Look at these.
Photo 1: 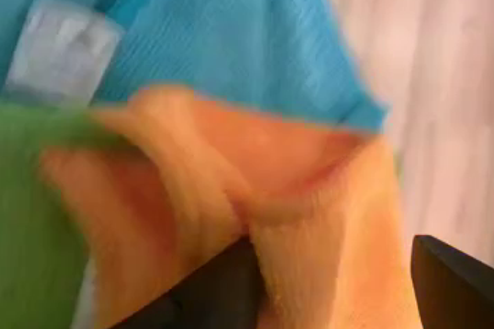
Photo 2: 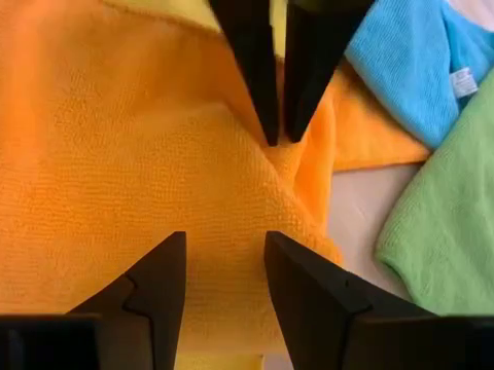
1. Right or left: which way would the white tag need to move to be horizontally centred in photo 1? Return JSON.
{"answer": "right"}
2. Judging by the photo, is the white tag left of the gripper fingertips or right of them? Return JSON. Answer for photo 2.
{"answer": "right"}
